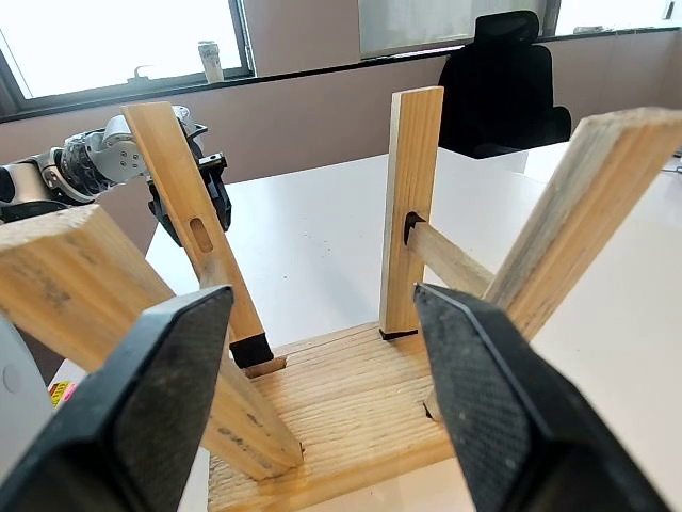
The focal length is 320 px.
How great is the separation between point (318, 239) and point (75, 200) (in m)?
0.327

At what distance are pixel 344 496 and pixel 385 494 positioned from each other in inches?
1.10

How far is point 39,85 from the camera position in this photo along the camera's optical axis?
117.5 centimetres

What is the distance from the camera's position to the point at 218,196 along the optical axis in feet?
1.037

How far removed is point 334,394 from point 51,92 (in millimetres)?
1612

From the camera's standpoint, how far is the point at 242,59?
4.304 feet

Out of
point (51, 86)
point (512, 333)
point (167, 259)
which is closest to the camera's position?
point (512, 333)

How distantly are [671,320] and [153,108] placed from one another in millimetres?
505

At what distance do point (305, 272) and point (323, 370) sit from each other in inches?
8.07

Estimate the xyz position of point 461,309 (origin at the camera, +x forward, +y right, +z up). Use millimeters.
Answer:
(74, 29, -8)

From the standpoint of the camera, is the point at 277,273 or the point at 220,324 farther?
the point at 277,273

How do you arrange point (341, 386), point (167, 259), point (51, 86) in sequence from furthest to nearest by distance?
point (51, 86) > point (167, 259) > point (341, 386)

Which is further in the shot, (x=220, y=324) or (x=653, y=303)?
(x=653, y=303)

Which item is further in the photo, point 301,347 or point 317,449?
point 301,347

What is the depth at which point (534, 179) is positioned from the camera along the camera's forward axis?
0.657 meters

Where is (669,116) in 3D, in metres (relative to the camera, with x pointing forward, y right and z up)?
(0.096, 0.102, 0.048)

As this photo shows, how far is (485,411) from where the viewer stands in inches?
2.53

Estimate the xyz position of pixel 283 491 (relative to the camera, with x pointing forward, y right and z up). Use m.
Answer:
(0.216, -0.035, -0.144)

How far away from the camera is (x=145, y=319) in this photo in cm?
7.1

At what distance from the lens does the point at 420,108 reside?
21.3cm

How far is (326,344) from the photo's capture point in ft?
1.038

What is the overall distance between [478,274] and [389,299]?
0.411 ft

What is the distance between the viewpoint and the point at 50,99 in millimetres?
1169
